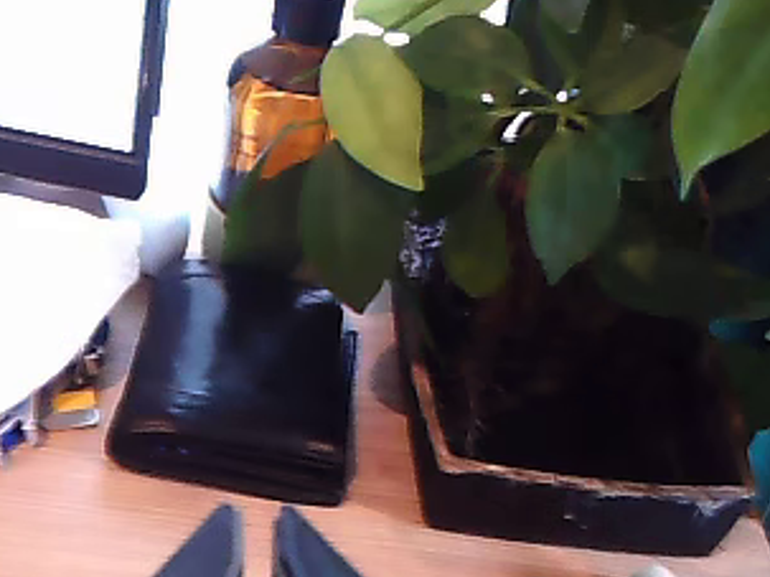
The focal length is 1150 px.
Input: From this photo, how wide is the black wallet at pixel <235, 405>?
A: 185 mm B: 89 mm C: 384 mm D: 43 mm
Output: B
Input: At what distance from the camera does the black wallet at pixel <235, 405> appear?
A: 118 mm B: 456 mm C: 232 mm
Output: B
